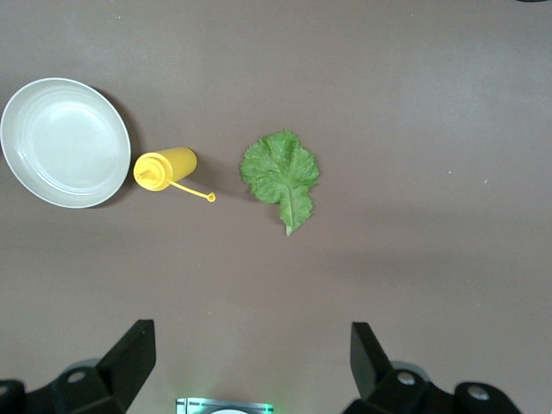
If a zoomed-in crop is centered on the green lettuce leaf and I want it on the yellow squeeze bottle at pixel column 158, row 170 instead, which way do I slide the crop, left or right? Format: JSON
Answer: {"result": "left"}
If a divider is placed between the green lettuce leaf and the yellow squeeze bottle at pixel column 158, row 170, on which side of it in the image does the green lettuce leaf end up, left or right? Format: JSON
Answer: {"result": "right"}
